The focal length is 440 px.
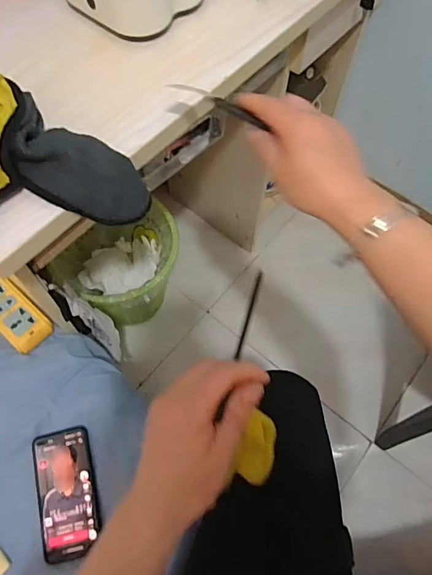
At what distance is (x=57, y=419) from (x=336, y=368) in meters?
0.72

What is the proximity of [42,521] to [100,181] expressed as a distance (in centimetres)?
43.7

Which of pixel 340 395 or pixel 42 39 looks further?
pixel 340 395

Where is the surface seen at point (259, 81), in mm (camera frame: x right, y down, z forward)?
(62, -296, 636)

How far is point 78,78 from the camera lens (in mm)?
473

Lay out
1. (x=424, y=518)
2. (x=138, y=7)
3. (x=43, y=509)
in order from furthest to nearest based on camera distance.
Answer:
1. (x=424, y=518)
2. (x=43, y=509)
3. (x=138, y=7)

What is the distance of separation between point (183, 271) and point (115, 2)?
29.51 inches

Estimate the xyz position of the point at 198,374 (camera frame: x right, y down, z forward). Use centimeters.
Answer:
(-1.2, 6.1, 31.1)

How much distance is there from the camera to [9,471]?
1.914ft

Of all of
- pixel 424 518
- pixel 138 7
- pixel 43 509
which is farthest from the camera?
pixel 424 518

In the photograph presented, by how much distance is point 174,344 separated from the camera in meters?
1.14

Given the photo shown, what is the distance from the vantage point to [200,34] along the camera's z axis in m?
0.51

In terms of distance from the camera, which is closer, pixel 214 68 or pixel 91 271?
pixel 214 68

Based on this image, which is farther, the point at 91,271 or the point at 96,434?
the point at 91,271

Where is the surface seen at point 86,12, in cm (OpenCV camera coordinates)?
(-14.4, -30.4, 49.1)

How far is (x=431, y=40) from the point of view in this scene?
872 millimetres

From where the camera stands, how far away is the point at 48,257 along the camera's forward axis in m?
0.53

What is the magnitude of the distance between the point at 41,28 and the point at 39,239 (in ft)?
0.89

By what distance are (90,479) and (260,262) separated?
2.527ft

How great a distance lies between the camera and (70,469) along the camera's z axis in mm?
573

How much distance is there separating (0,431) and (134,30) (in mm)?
528

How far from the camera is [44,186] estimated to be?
0.39 metres

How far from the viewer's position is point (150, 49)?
0.49m
